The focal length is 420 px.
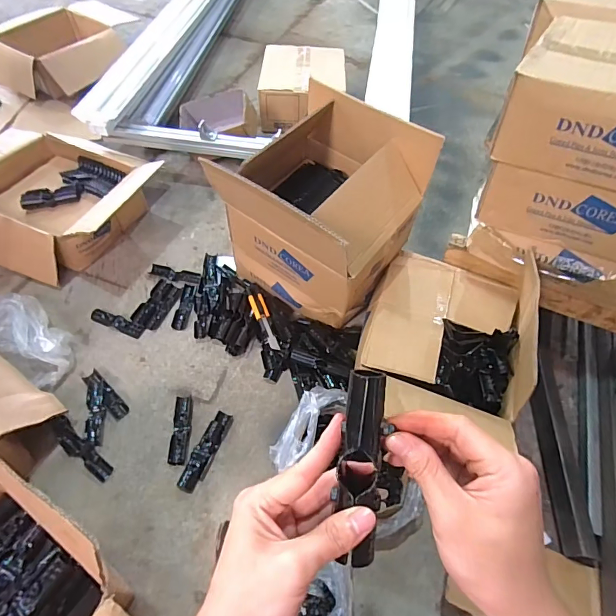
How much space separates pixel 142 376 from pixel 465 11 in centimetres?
223.3

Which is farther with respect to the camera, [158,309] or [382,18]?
[382,18]

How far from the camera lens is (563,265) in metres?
0.777

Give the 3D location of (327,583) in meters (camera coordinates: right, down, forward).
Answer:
(0.031, 0.443, 0.675)

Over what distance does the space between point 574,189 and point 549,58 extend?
20.1 cm

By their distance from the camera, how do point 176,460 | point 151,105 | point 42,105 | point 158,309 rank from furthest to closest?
point 42,105 > point 151,105 > point 158,309 > point 176,460

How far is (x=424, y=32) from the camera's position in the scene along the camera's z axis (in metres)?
1.863

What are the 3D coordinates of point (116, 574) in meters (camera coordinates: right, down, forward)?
(-0.297, 0.414, 0.654)

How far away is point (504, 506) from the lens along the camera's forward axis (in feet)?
0.824

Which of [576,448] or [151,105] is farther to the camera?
[151,105]

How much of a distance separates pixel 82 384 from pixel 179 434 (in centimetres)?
24.5

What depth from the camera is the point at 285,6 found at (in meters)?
1.960

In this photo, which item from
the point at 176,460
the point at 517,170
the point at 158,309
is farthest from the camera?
the point at 158,309

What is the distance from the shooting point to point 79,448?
802mm

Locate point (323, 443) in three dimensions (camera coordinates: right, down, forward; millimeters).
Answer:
(11, 95, 294)

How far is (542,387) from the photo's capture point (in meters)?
0.848

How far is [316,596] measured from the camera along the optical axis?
668mm

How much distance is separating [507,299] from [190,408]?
0.694 m

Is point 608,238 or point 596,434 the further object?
point 596,434

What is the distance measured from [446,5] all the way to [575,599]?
2381 millimetres

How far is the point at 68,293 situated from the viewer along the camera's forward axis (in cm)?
102.1

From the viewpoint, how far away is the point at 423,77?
5.252 ft

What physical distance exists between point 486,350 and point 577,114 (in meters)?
0.429
